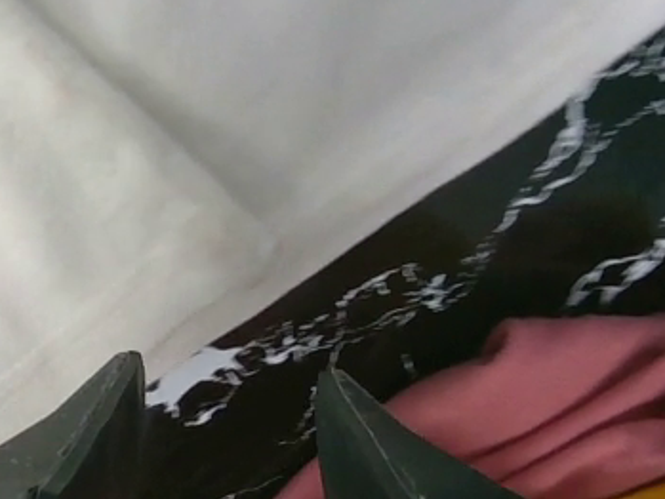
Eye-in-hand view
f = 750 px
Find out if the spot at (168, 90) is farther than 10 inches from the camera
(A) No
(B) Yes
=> (A)
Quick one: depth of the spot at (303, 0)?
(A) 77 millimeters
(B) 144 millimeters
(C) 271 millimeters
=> (B)
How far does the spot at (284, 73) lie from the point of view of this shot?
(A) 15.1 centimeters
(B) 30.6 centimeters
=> (A)
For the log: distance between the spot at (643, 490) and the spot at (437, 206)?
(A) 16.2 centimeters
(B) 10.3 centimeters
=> (B)
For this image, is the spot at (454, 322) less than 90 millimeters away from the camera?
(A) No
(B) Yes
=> (A)
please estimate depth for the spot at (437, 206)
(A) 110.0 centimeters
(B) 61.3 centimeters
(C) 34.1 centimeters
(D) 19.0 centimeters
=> (D)
